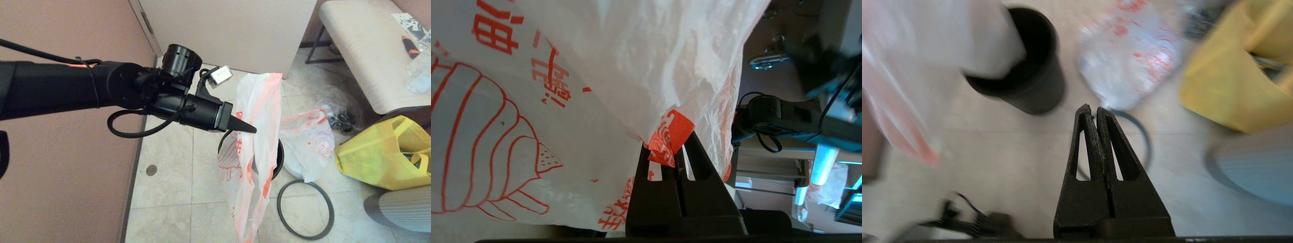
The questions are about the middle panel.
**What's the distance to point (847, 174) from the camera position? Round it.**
approximately 54 in

